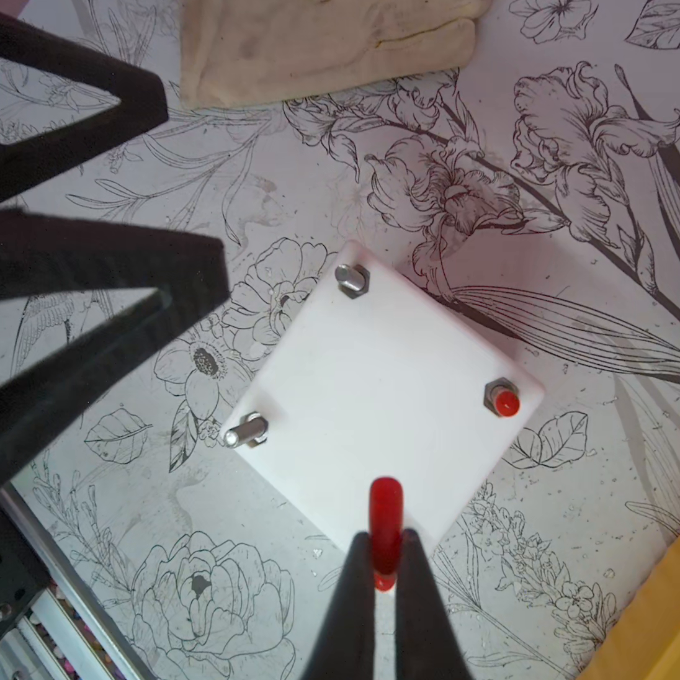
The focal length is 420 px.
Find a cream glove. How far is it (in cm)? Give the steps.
Position in the image: (296, 24)
Opposite edges: (181, 30), (474, 30)
Span in the image = 474 - 181 = 293 px
Real span: about 22.1 cm
Distance from the camera = focal length * real span / span in the image = 420 * 22.1 / 293 = 31.7 cm
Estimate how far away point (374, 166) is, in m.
0.304
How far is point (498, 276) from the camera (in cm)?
28.6
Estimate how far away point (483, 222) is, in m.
0.290
